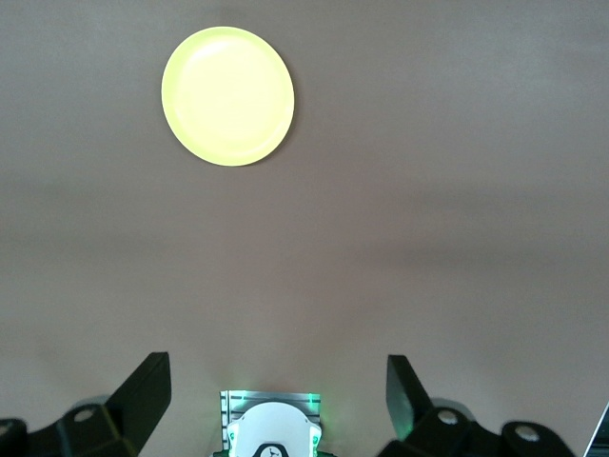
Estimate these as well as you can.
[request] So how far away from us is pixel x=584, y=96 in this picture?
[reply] 53.2 centimetres
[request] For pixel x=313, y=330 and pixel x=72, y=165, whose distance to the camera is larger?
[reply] Pixel x=313, y=330
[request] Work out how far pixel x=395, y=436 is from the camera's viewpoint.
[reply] 75.7 centimetres
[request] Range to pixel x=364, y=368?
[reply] 69.8 centimetres
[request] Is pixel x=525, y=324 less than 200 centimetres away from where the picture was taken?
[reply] Yep
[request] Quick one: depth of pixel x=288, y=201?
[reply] 58.4 centimetres
